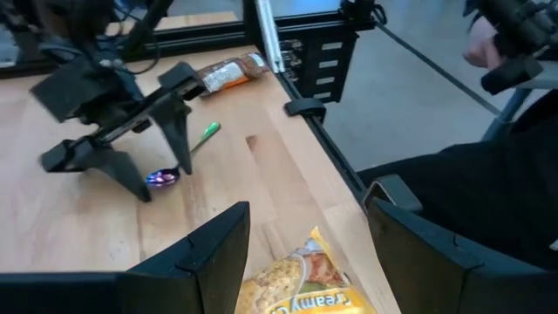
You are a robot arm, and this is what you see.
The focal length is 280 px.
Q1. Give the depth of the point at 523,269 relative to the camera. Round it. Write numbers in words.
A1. six centimetres

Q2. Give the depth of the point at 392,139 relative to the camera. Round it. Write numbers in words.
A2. one hundred fifty-three centimetres

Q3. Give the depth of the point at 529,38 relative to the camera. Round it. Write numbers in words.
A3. thirty centimetres

